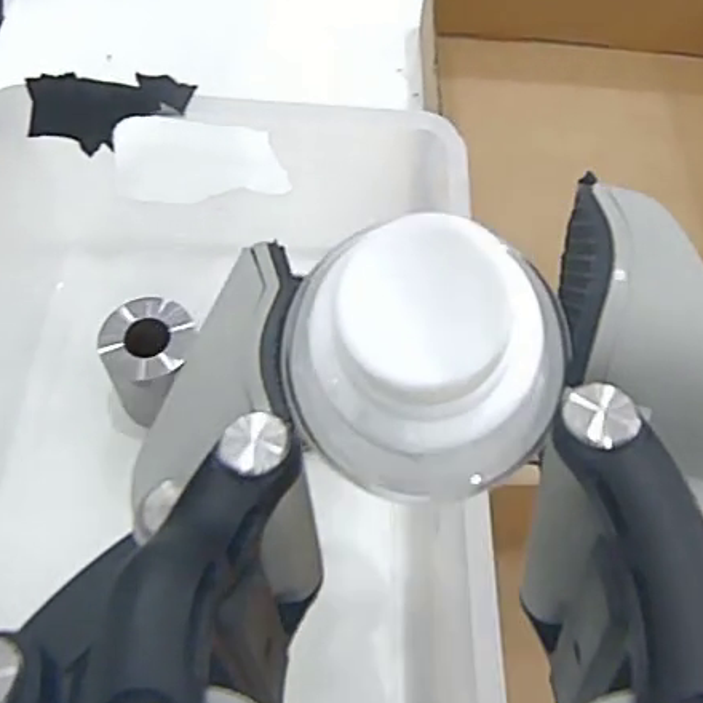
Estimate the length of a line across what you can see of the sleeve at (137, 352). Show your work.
Real size ≈ 4.2 cm
Opposite edges: (118, 396), (161, 299)
Size in the image = √((161 - 118)² + (396 - 299)²) = 106 px
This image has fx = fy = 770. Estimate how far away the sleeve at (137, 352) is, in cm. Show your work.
Depth = focal length × real size / size in the image = 770 × 4.2 / 106 = 30.5 cm
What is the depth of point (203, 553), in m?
0.077
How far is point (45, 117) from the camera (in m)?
0.317
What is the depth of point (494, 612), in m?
0.226
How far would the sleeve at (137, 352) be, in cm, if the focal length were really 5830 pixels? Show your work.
Depth = focal length × real size / size in the image = 5830 × 4.2 / 106 = 231.0 cm
